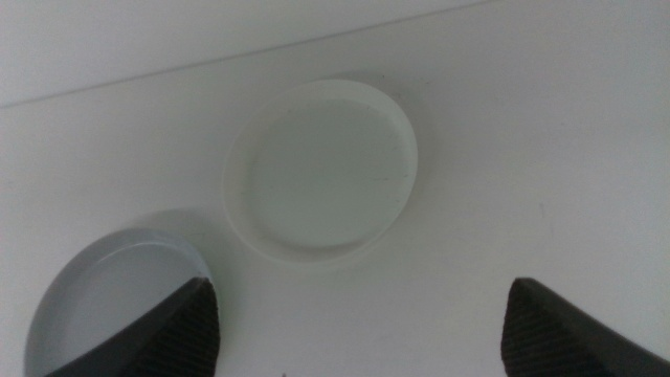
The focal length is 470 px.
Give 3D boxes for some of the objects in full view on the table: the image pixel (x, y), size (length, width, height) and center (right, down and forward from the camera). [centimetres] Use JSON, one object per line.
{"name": "white plate", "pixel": [324, 169], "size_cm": [17.6, 17.5, 1.6], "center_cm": [-1.5, -2.0, 43.9]}

